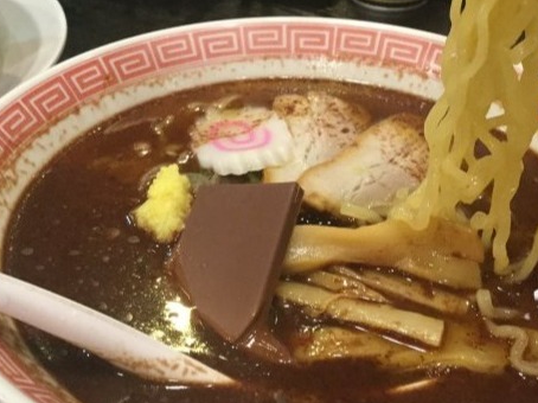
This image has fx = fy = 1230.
Give me the direct distance from the chashu pork slice at 371,167 to the yellow ginger garnish at 165,204.
2.7 inches
Need depth of the yellow ginger garnish from the camera.
14.6 inches
which is nearer, the surface at 402,149 or the white plastic spoon
The white plastic spoon
From where this photo was taken, how far away is the chocolate triangle piece?
13.4 inches
What's the camera depth reading for the chashu pork slice at 371,167?
15.3 inches
Would you say the surface at 256,109 or the surface at 264,199 is farther from the camera?
The surface at 256,109
